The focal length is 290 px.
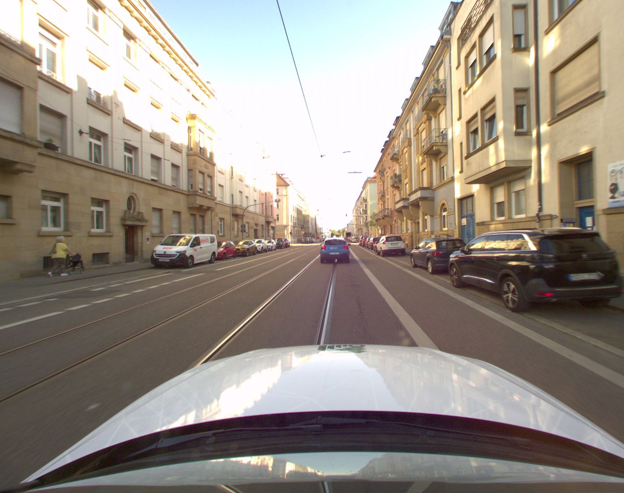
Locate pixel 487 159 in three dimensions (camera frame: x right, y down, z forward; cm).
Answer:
(751, -365, 1155)

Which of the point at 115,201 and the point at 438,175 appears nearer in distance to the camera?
the point at 115,201

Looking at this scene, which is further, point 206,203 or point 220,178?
point 220,178

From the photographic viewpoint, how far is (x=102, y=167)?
1621 cm

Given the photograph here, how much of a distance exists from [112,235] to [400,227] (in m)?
28.4

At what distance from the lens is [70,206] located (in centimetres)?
1464

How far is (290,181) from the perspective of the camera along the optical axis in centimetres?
7869

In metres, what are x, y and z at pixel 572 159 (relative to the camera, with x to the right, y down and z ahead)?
(8.48, -2.79, 8.57)

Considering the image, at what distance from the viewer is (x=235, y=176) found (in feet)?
113

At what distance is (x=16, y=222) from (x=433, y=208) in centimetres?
2306

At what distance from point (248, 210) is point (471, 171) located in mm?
31679

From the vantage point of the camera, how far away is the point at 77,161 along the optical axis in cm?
1479

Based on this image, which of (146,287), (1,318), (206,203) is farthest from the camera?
(206,203)

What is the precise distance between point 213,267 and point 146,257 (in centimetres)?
575

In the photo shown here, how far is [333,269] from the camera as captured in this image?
13.5 metres

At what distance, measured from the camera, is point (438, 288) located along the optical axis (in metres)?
8.21

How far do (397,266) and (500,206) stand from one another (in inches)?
227

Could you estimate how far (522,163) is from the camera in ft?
33.6

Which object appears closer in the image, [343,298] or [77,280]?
[343,298]

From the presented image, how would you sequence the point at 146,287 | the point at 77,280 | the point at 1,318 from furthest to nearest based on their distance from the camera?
the point at 77,280
the point at 146,287
the point at 1,318

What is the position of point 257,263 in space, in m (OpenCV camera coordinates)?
(-3.35, 1.01, 18.84)

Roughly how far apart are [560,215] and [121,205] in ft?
69.5

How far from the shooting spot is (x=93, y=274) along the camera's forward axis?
13849 millimetres
